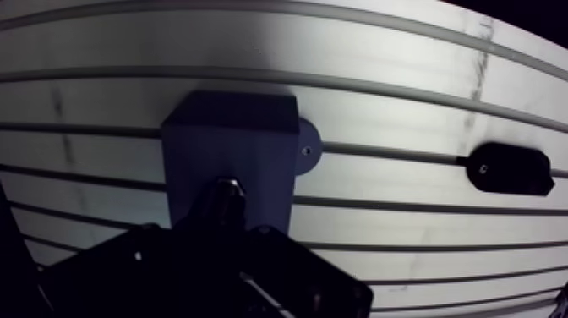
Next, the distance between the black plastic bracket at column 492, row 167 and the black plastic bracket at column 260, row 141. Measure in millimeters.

203 mm

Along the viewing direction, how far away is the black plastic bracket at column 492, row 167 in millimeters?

234 mm

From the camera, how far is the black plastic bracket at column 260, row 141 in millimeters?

167 mm

